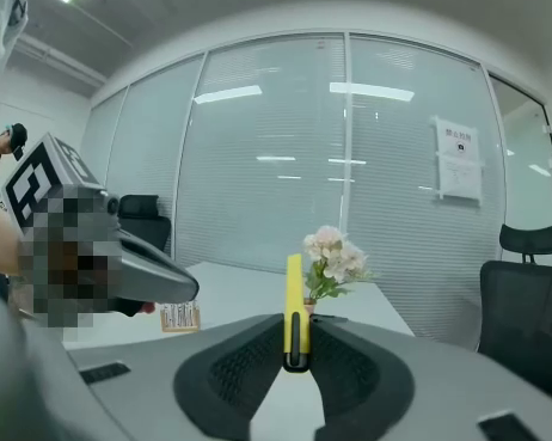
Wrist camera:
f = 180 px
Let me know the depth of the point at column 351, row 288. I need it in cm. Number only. 77.8
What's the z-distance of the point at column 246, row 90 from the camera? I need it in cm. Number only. 107.6
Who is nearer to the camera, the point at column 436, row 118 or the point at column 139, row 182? point at column 436, row 118
